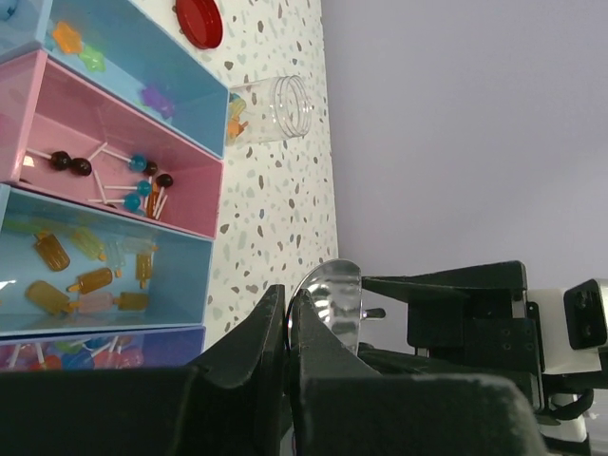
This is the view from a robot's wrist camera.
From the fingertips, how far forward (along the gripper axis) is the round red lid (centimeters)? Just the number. 37.9
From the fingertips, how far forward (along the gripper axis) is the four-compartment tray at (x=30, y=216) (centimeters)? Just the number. 9.2
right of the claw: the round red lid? No
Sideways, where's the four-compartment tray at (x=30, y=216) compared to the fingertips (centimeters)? 17.9 to the left
